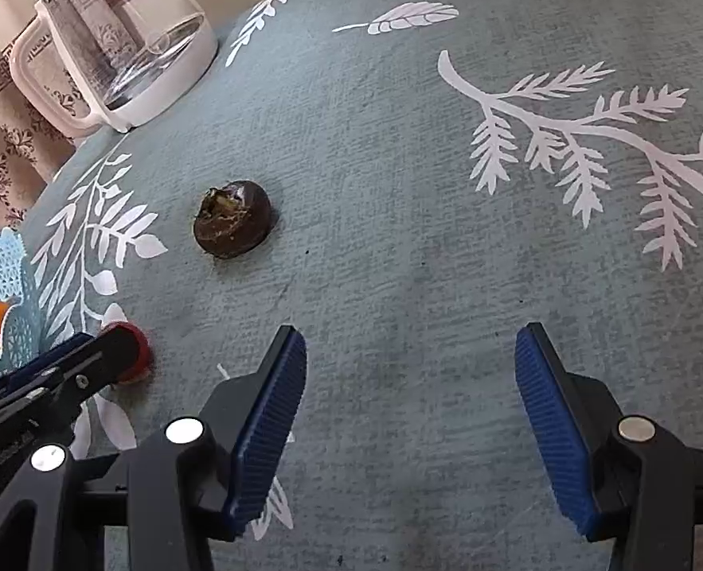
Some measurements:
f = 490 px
| the surface at (x=164, y=346) depth beyond the surface at (x=356, y=338) (m) | 0.053 |
| Euclidean distance the surface at (x=285, y=32) to the surface at (x=356, y=338) (m) | 0.326 |
| closer one (the surface at (x=290, y=521), the surface at (x=310, y=287)) | surface at (x=290, y=521) |
| camera-to-surface at (x=285, y=32) distance (m) | 0.385 |
| proximity winner the surface at (x=609, y=64) vs the surface at (x=369, y=456) | surface at (x=369, y=456) |
